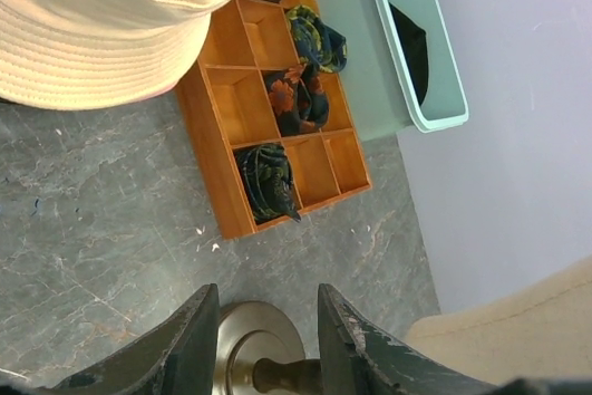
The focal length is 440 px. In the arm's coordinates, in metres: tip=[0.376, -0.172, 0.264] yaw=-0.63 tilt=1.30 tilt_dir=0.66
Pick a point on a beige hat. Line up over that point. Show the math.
Beige hat: pixel (59, 38)
Going straight down, the gripper lands at: (32, 333)
Error right in the image ≈ -0.046 m (measured in the arm's xy plane; from this camera angle, the point appears right of the landing spot)
Error up in the image ≈ 0.161 m
Image right, in the arm's axes = (cos(yaw), sin(yaw)) = (cos(-0.63), sin(-0.63)) = (0.808, -0.589)
Image up, in the arm's axes = (-sin(yaw), cos(yaw)) = (0.589, 0.808)
Move = error right * image right + error up * image up = -0.046 * (0.808, -0.589) + 0.161 * (0.589, 0.808) = (0.058, 0.157) m
Target = tip + move = (0.376, -0.172) + (0.058, 0.157) = (0.434, -0.015) m
Length of the move = sqrt(0.058^2 + 0.157^2) = 0.167 m
Already lined up (within 0.02 m)? 0.167 >= 0.02, so no
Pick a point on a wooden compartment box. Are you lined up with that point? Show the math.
Wooden compartment box: pixel (248, 39)
Going straight down, the gripper lands at: (32, 333)
Error right in the image ≈ 0.157 m
Error up in the image ≈ 0.326 m
Image right, in the arm's axes = (cos(yaw), sin(yaw)) = (cos(-0.63), sin(-0.63)) = (0.808, -0.589)
Image up, in the arm's axes = (-sin(yaw), cos(yaw)) = (0.589, 0.808)
Move = error right * image right + error up * image up = 0.157 * (0.808, -0.589) + 0.326 * (0.589, 0.808) = (0.319, 0.171) m
Target = tip + move = (0.376, -0.172) + (0.319, 0.171) = (0.695, -0.001) m
Length of the move = sqrt(0.319^2 + 0.171^2) = 0.362 m
Lined up (within 0.02 m)? 0.362 >= 0.02, so no
